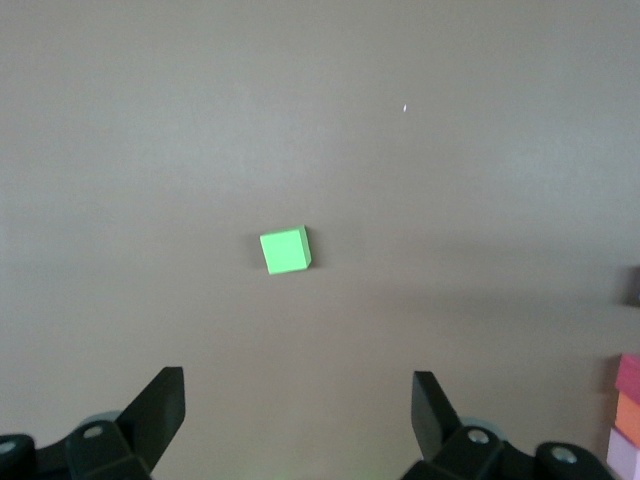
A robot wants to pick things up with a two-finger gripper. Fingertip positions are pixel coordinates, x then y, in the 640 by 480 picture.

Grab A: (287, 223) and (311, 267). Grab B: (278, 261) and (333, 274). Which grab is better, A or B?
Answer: A

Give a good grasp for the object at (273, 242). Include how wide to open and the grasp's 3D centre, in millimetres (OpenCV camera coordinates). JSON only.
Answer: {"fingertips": [[281, 226], [286, 272]], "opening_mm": 74, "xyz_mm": [-62, 8, 615]}

